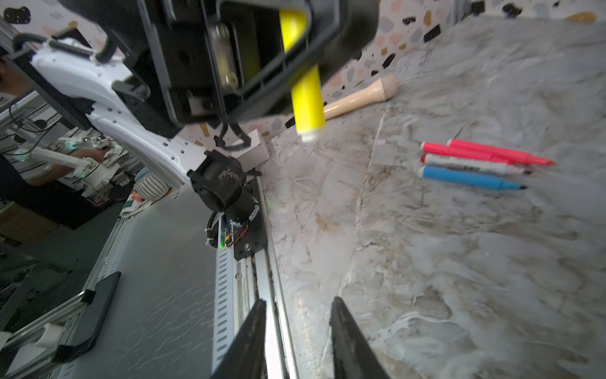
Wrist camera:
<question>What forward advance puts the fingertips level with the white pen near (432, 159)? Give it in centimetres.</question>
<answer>26.8</answer>
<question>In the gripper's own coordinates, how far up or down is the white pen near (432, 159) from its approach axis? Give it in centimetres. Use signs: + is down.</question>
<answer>+2.8</answer>
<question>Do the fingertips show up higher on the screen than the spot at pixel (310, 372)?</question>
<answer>yes</answer>
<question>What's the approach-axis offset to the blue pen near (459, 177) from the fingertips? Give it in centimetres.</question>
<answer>22.5</answer>
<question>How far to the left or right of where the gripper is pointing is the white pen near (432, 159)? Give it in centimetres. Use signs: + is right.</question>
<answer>+21.5</answer>
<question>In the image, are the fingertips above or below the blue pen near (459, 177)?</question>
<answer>below</answer>
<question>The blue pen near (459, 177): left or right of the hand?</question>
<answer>right</answer>
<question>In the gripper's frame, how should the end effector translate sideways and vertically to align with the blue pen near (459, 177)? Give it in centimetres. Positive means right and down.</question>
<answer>[+23.4, +3.7]</answer>
